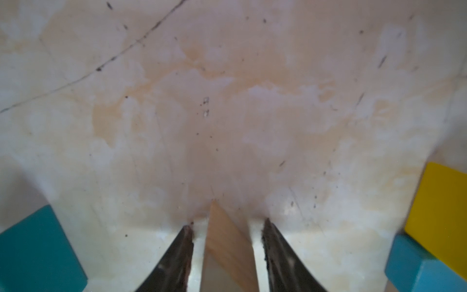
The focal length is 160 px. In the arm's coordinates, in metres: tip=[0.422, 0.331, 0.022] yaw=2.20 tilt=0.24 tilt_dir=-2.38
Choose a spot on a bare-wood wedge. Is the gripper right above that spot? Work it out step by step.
Bare-wood wedge: at (228, 252)
Where the gripper would land: (229, 233)
Gap right in the picture ≈ 0.000 m
Gap up in the picture ≈ 0.000 m
Picture right, in the arm's axes = (cos(yaw), sin(yaw)) = (cos(2.20), sin(2.20)) = (-0.589, 0.808)
Picture up, in the arm's axes = (-sin(yaw), cos(yaw)) = (-0.808, -0.589)
Move = gap right × picture right + gap up × picture up = 0.000 × (-0.589, 0.808) + 0.000 × (-0.808, -0.589) = (0.000, 0.000) m
Goal = tip + move = (0.422, 0.331) + (0.000, 0.000) = (0.422, 0.331) m
Distance to move = √(0.000² + 0.000²) = 0.000 m
Lined up (within 0.02 m)? 0.000 < 0.02, so yes
